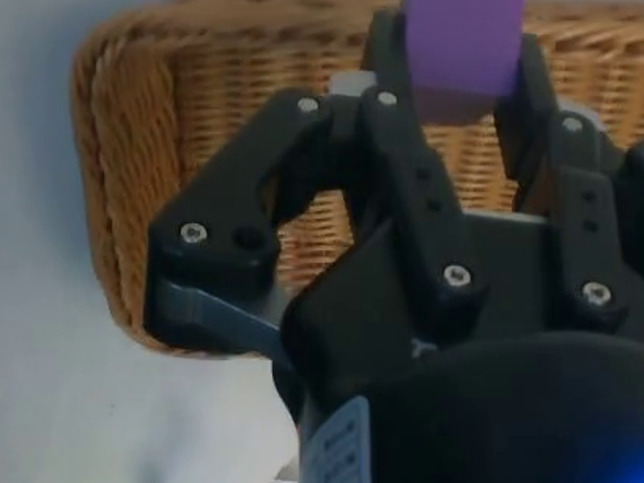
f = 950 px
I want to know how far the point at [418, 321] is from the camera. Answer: It's 13.7 cm away.
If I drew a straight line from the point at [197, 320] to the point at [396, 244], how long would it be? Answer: Somewhere around 3.3 cm.
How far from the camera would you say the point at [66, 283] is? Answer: The depth is 50.2 cm.
